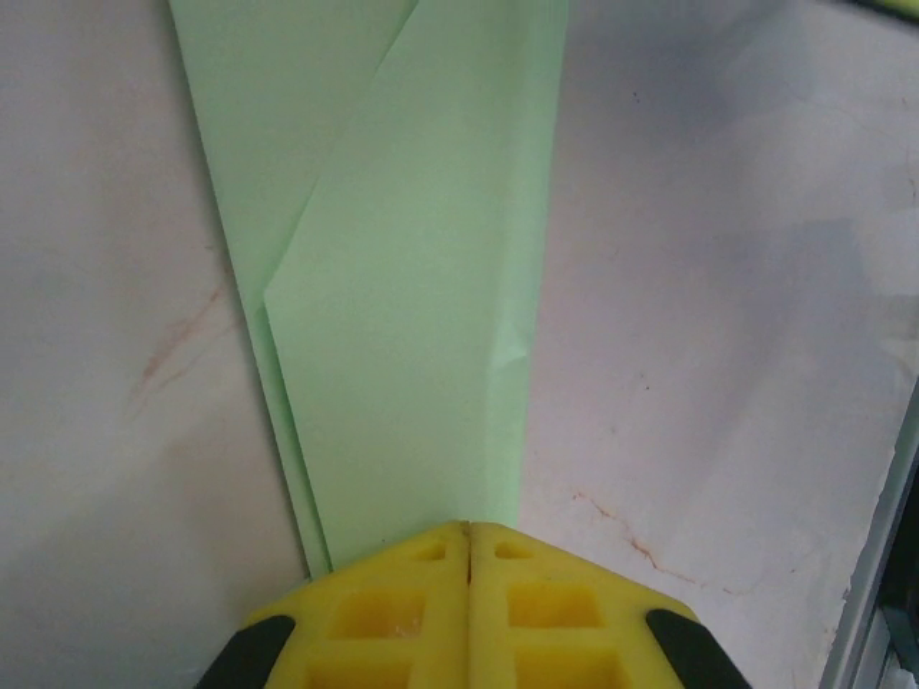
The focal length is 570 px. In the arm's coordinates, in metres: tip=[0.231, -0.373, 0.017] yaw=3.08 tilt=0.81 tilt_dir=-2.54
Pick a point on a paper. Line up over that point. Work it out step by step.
Paper: at (402, 287)
Going straight down, the gripper lands at: (458, 549)
Error right in the image ≈ -0.013 m
Error up in the image ≈ 0.043 m
Image right, in the arm's axes = (cos(yaw), sin(yaw)) = (cos(3.08), sin(3.08)) = (-0.998, 0.062)
Image up, in the arm's axes = (-sin(yaw), cos(yaw)) = (-0.062, -0.998)
Move = error right · image right + error up · image up = -0.013 · (-0.998, 0.062) + 0.043 · (-0.062, -0.998) = (0.010, -0.044) m
Target = tip + move = (0.231, -0.373) + (0.010, -0.044) = (0.241, -0.417) m
Distance to move = √(0.010² + (-0.044)²) = 0.045 m
Lined up before moving (within 0.02 m)? 0.045 ≥ 0.02, so no
